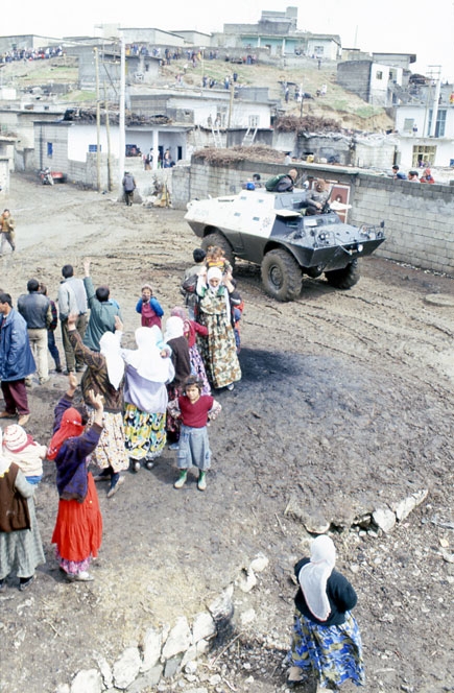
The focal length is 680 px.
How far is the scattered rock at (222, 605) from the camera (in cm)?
479.7
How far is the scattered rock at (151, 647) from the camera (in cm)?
436.7
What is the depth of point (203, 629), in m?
4.652
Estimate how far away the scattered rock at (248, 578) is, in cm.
517.2
